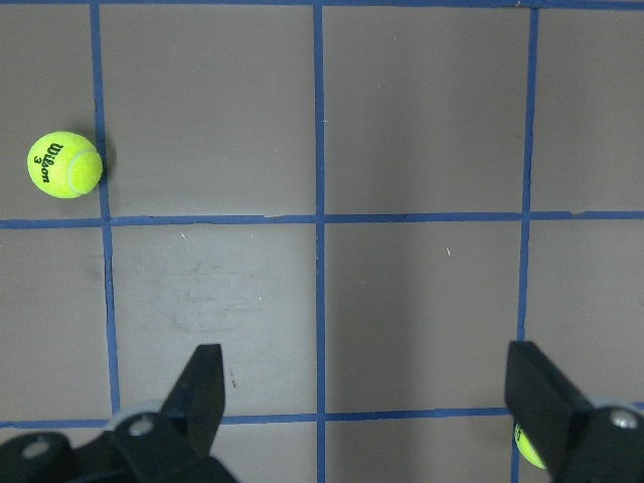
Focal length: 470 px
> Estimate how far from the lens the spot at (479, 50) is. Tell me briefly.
It's 0.52m away.
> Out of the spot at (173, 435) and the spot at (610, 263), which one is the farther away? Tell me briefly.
The spot at (610, 263) is the more distant one.
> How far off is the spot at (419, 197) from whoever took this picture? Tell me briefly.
It's roughly 0.54m from the lens.
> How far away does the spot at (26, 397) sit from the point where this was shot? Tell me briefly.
Its depth is about 0.54m.
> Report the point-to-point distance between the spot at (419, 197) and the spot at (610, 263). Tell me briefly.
I get 0.24m.
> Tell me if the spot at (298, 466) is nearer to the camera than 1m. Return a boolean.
True
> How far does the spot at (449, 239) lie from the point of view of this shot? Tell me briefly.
About 0.54m.
